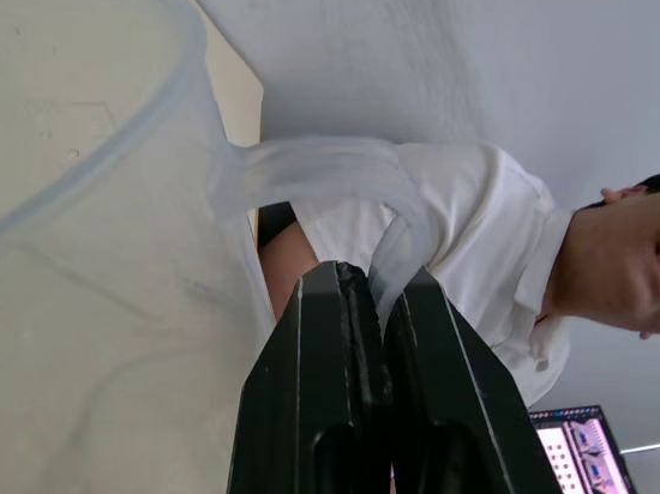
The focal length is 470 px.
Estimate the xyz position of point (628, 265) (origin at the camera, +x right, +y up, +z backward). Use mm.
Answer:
(327, -20, -518)

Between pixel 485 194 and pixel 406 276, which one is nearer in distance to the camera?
pixel 406 276

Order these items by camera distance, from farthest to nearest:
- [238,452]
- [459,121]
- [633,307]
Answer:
[459,121], [633,307], [238,452]

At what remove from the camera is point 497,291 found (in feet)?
2.01

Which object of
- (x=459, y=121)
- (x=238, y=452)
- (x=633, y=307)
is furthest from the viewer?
(x=459, y=121)

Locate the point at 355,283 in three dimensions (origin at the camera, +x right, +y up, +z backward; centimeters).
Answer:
(0.4, -0.6, -7.8)

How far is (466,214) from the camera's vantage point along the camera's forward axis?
1.926ft

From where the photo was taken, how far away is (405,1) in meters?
0.57

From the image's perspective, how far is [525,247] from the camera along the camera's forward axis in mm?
604

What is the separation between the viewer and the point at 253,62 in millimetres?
646

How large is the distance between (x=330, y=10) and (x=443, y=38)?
153 millimetres

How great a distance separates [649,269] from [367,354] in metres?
0.55

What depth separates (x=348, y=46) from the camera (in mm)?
631

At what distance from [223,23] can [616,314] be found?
23.39 inches

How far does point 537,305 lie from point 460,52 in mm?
347

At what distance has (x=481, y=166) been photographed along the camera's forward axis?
1.947ft

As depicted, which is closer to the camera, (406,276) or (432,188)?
(406,276)

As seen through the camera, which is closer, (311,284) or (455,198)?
(311,284)

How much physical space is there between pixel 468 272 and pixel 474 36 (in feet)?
1.00

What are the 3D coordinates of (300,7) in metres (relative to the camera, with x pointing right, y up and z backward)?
(-0.037, 0.302, -0.580)

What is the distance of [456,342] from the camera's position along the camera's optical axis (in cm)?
6.5

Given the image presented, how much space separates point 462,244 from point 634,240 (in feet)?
0.60

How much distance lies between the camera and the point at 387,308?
74 millimetres
